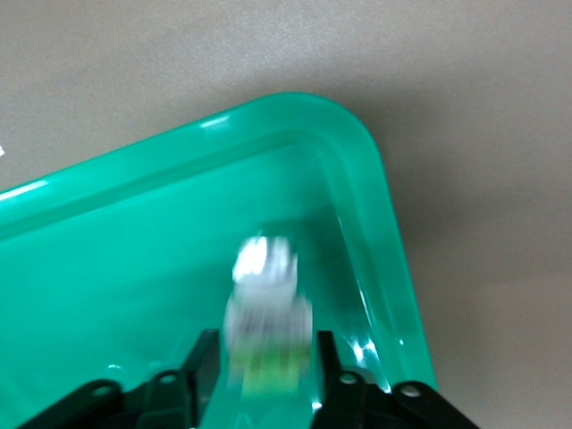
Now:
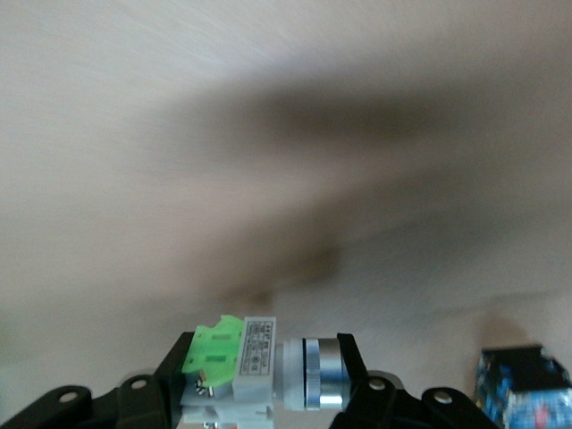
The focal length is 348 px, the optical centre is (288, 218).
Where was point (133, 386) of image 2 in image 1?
on the gripper
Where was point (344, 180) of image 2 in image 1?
out of view
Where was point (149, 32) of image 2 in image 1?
out of view
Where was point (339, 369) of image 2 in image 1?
moved
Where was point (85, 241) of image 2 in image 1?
out of view
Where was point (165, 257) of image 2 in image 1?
out of view
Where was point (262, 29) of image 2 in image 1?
out of view
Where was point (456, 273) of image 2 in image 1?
out of view
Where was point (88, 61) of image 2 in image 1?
out of view
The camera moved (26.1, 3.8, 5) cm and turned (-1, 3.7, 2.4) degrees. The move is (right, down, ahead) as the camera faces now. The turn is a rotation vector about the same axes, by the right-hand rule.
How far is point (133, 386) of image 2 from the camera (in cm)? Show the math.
Same point in image 1: it moves with the camera, so can't triangulate
Estimated depth: about 11.0 cm
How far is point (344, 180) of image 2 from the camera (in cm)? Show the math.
Same point in image 1: out of view, so can't triangulate
Estimated depth: about 14.8 cm
